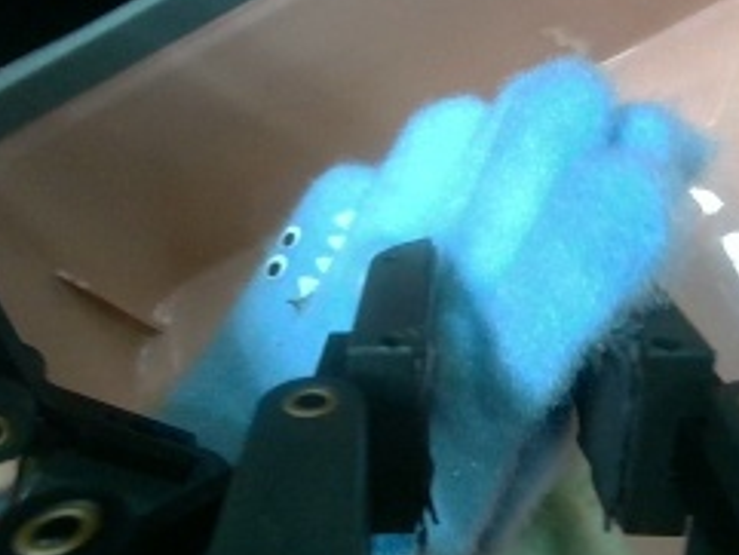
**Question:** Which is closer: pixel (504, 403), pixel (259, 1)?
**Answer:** pixel (504, 403)

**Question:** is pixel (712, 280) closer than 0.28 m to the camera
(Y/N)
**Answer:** Y

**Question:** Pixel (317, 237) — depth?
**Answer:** 0.116 m

